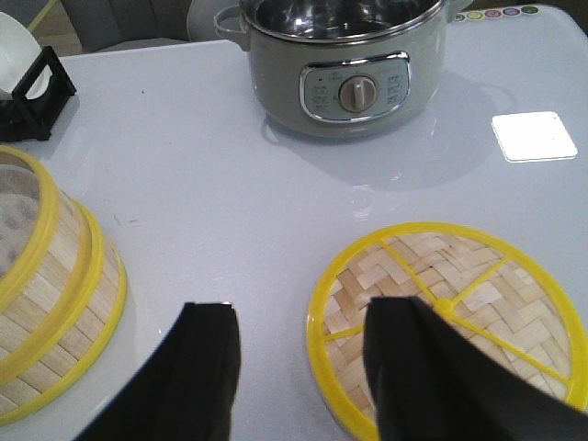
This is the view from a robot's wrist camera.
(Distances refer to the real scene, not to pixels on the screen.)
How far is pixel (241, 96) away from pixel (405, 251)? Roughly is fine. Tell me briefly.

~36 centimetres

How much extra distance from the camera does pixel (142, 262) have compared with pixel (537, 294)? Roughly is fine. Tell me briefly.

by 10 centimetres

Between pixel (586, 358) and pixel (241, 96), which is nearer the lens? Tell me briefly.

Pixel (586, 358) is nearer the lens.

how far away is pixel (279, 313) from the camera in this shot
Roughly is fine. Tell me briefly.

Somewhere near 42 centimetres.

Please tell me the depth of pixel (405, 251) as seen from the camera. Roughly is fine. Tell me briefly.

Roughly 42 centimetres from the viewpoint.

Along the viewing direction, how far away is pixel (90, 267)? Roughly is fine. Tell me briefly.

Estimated at 40 centimetres.

